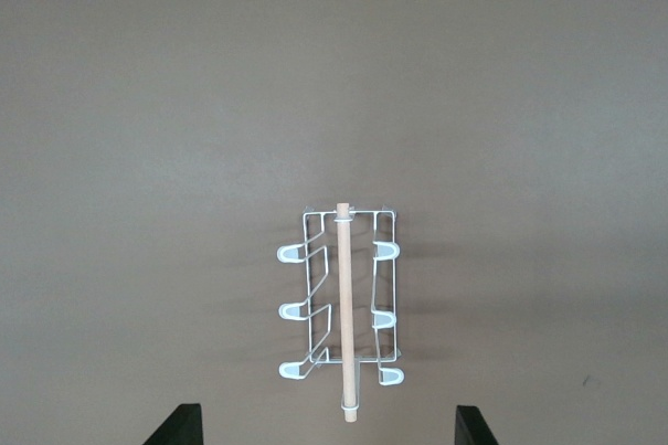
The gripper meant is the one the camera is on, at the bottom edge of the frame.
Q: To have my jaws aim straight at the wooden rod at (343, 209), which way in my camera view: up or down?
[A] up
[B] down
A: A
Q: How far ahead, along the approach direction, is the wooden rod at (343, 209) from the gripper fingers?
[A] 30.2 cm
[B] 45.7 cm
[C] 20.0 cm
[D] 13.2 cm
A: A
